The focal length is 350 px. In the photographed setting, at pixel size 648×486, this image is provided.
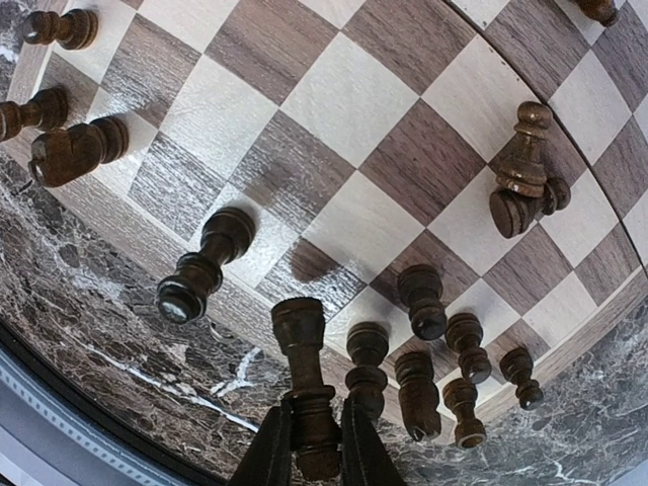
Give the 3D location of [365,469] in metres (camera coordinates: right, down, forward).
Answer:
(0.010, 0.047, 0.061)

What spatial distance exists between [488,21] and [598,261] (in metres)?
0.102

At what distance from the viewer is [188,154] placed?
109 mm

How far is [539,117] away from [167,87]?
0.115 meters

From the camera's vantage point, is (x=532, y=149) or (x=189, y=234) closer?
(x=532, y=149)

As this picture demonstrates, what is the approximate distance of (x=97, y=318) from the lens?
0.602 ft

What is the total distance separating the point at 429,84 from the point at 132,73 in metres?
0.097

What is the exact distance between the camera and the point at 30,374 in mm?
233

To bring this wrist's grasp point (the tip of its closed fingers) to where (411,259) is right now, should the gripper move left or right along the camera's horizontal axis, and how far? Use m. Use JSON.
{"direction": "right", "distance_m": 0.033}

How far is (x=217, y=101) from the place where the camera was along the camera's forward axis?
10.0 cm

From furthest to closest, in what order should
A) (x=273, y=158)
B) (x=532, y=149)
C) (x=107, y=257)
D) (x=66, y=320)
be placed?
(x=66, y=320), (x=107, y=257), (x=273, y=158), (x=532, y=149)

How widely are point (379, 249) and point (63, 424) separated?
365mm

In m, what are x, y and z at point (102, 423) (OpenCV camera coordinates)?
(-0.192, 0.163, 0.246)

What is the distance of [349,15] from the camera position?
0.279 feet

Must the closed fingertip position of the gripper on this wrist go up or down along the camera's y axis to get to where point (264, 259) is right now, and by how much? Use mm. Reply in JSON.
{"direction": "up", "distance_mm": 46}

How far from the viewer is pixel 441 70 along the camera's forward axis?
89 millimetres

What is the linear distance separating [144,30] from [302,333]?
0.360ft

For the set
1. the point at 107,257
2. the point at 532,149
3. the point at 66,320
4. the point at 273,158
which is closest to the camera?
the point at 532,149

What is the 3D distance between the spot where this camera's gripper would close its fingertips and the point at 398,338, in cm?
5.5

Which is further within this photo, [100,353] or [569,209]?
[100,353]

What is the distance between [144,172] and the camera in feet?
0.371

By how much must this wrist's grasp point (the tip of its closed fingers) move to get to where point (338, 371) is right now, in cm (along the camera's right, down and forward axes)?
(1.0, 0.4, 5.2)

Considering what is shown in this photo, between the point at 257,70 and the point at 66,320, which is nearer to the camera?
the point at 257,70

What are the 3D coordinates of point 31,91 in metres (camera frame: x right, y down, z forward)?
(-0.117, -0.063, 0.101)

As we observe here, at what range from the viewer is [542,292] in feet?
0.387

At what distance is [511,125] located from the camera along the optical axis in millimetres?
93

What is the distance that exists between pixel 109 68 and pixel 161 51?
0.022m
